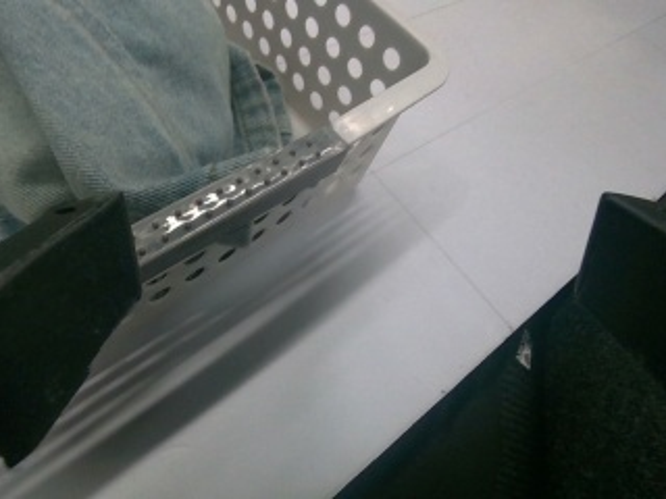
The denim seen at (80,94) sits 130 millimetres from the camera.
The point at (629,94) has a depth from the camera of 334 millimetres.
The point at (32,215) lies at roughly 147 millimetres from the camera.
Going straight from the denim seen at (80,94) to the point at (234,306) covers 100 millimetres.
The point at (140,275) lies at roughly 103 millimetres from the camera.
The nearer to the camera, of the point at (55,477) and the point at (234,306), is the point at (55,477).
The point at (500,202) appears at a camera distance of 254 millimetres.
